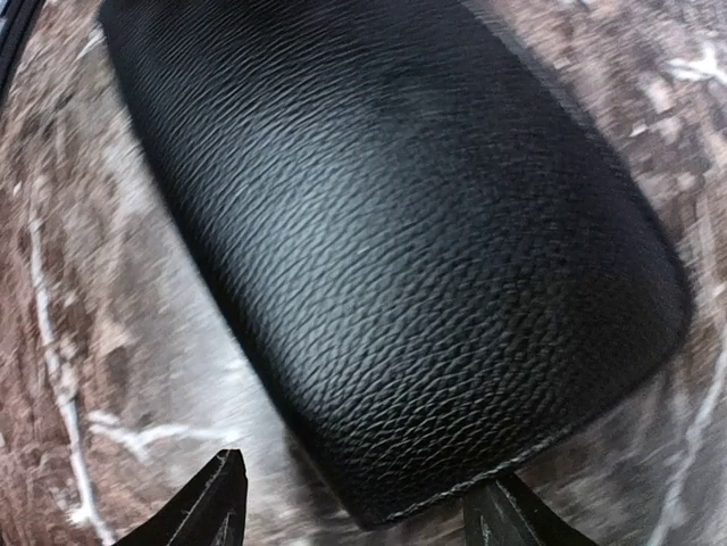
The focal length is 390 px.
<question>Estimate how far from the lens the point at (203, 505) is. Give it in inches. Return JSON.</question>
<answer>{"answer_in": 2.6}</answer>
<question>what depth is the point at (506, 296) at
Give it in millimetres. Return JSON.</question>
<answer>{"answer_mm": 80}</answer>
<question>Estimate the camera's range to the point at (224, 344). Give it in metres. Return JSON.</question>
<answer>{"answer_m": 0.118}</answer>
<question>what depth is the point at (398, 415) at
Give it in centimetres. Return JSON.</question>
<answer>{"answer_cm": 8.1}</answer>
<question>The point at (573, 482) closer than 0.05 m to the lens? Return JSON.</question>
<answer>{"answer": false}</answer>
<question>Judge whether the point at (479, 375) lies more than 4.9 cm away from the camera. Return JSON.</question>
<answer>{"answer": true}</answer>
